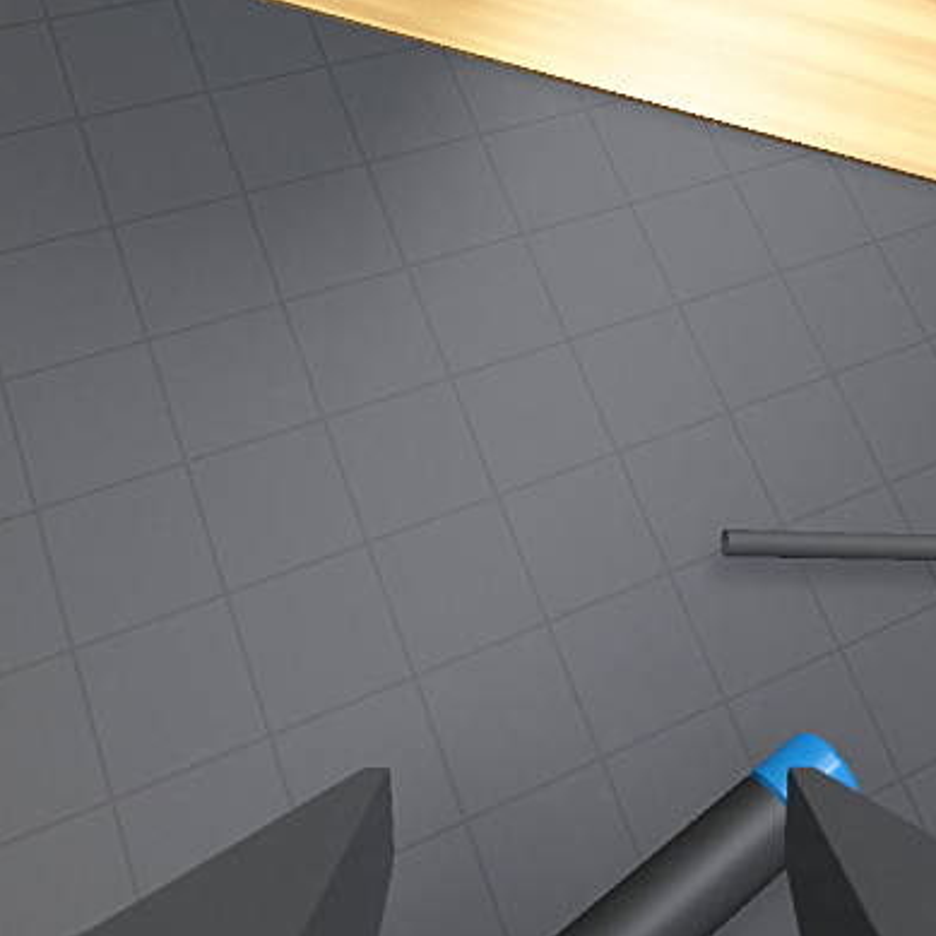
<question>Quick sanity check: is the spot at pixel column 20, row 723 closer than 15 centimetres to the end effector tips? Return a boolean.</question>
<answer>true</answer>
